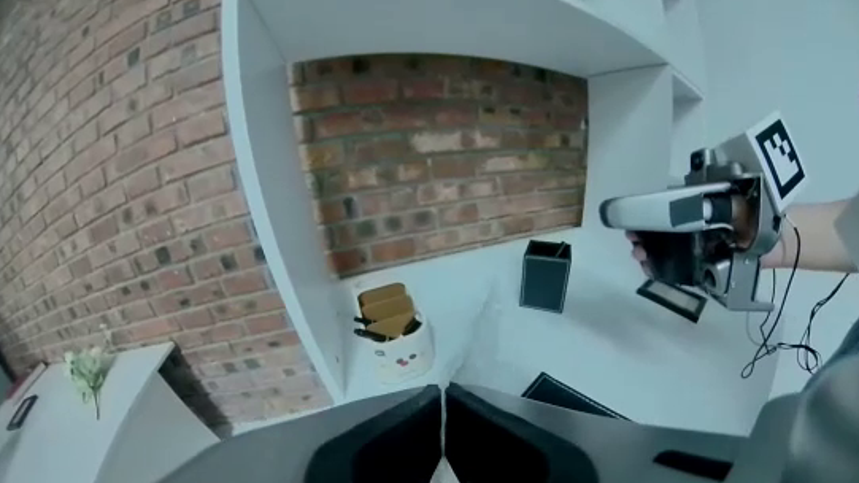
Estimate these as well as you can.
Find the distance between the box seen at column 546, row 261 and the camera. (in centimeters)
The box seen at column 546, row 261 sits about 40.3 cm away.
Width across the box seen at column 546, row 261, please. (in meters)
Looks like 0.082 m.
